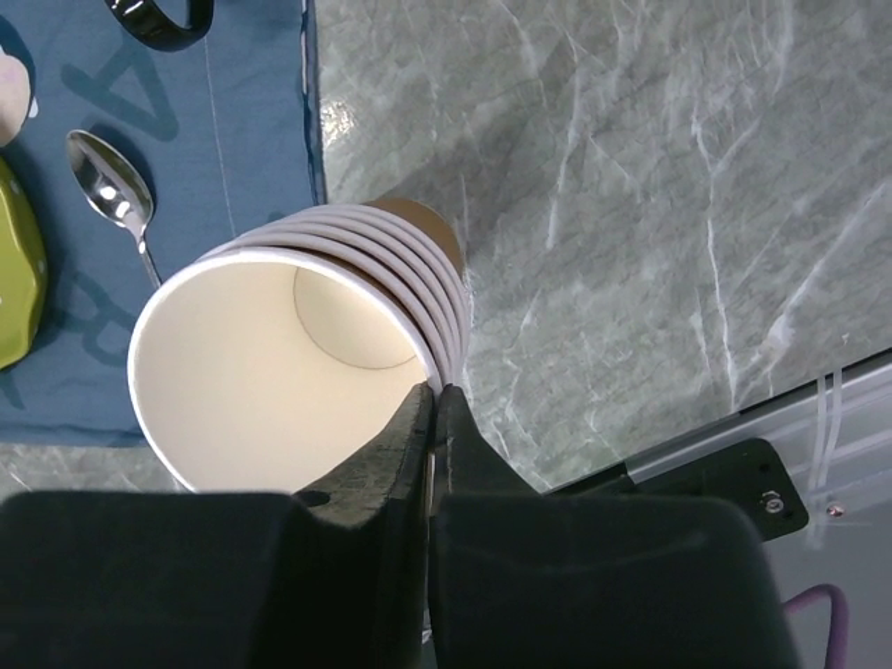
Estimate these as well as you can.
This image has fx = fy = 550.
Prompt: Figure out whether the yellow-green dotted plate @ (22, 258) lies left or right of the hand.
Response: Left

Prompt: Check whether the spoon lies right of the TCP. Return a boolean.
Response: False

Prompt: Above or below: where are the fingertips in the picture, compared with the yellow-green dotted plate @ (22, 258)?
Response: Below

